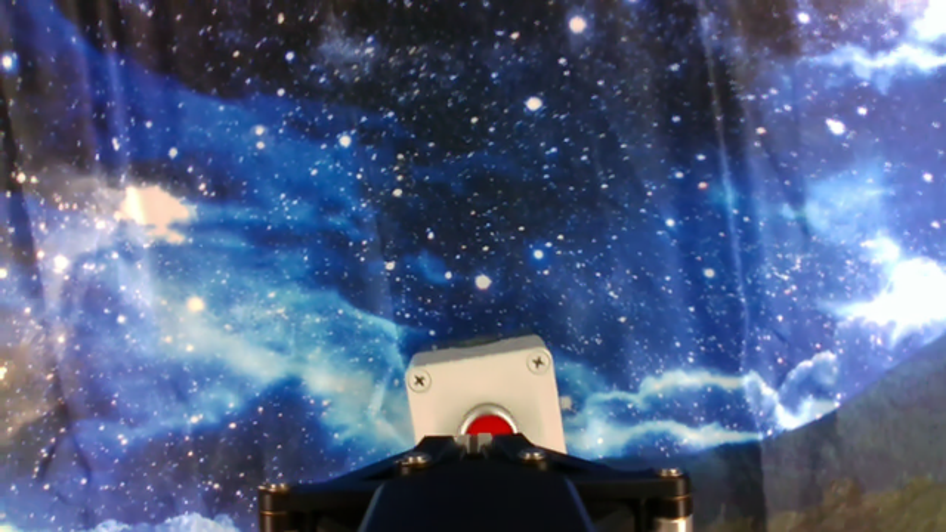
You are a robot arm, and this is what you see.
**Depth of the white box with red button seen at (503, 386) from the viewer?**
About 12.3 inches.

